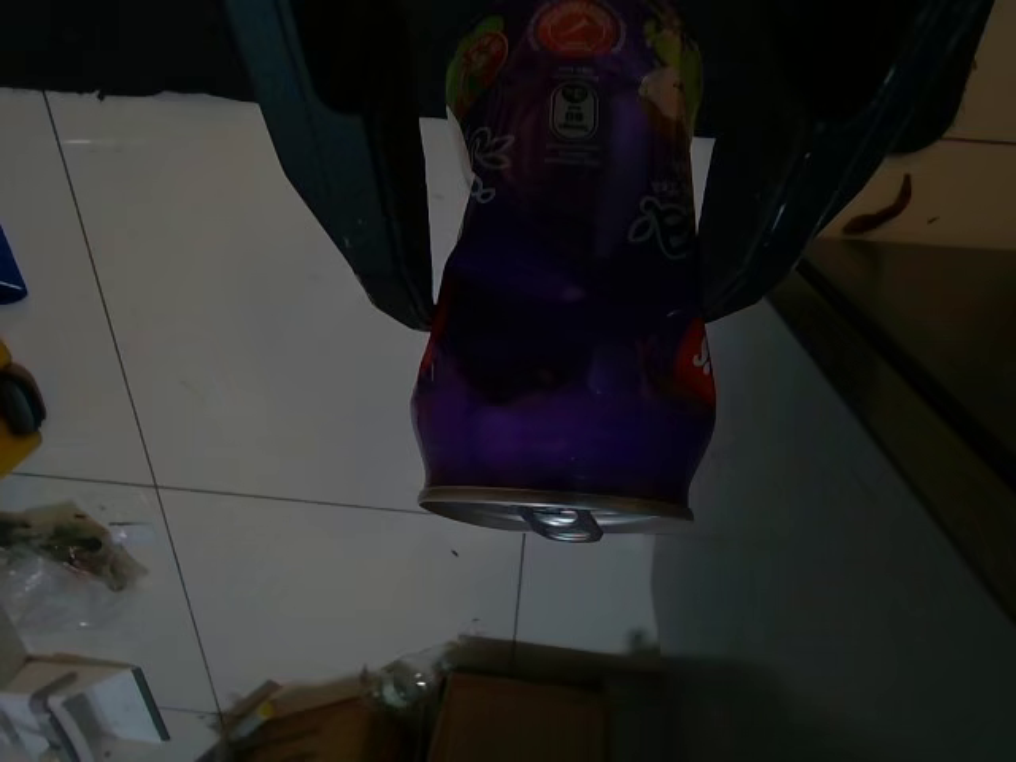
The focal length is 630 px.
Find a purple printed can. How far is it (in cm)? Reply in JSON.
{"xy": [565, 392], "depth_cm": 8.8}
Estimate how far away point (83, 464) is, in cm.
82.8
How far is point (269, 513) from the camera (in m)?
0.838
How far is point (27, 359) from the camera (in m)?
0.762
